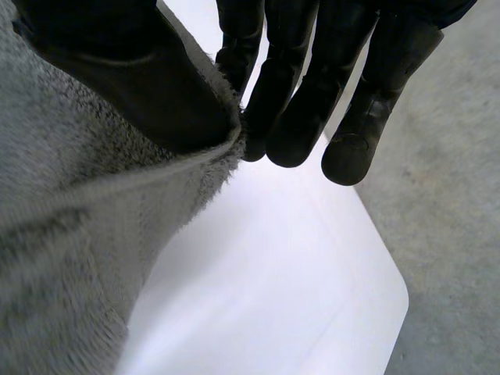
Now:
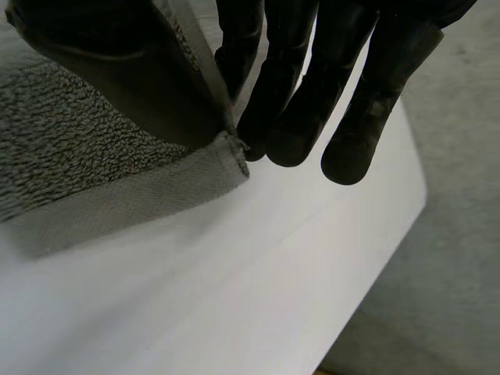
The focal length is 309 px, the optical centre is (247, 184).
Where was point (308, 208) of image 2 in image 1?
[293, 362]
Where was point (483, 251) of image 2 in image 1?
[475, 347]
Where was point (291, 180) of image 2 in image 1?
[274, 342]
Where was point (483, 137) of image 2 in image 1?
[444, 242]
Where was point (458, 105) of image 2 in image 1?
[416, 216]
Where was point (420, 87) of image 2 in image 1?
[381, 201]
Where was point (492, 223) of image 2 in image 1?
[475, 319]
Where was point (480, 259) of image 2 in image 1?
[475, 355]
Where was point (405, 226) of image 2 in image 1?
[393, 336]
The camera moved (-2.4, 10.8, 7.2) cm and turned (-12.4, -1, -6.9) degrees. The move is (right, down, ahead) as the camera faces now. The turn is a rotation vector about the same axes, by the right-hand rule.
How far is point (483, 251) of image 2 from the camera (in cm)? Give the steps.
Match in image 1: (475, 347)
Lens distortion: small
Without the rotation = (475, 347) rotated by (12.4, 1, 6.9) degrees = (446, 294)
Shift in y = 294 − 251 = 43 px
Pixels from centre = 294 − 184 = 110 px
Depth = (focal length × move down − pixels from centre × move ahead) ÷ shift = (309 × 10.8 − 110 × 7.2) ÷ 43 = (3337.2 − 792) ÷ 43 = 2545.2 ÷ 43 = 59.2 cm
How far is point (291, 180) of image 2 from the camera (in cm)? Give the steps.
Match in image 1: (274, 342)
Lens distortion: small
Without the rotation = (274, 342) rotated by (12.4, 1, 6.9) degrees = (263, 267)
Shift in y = 267 − 180 = 87 px
Pixels from centre = 267 − 184 = 83 px
Depth = (focal length × move down − pixels from centre × move ahead) ÷ shift = (309 × 10.8 − 83 × 7.2) ÷ 87 = (3337.2 − 597.6) ÷ 87 = 2739.6 ÷ 87 = 31.5 cm
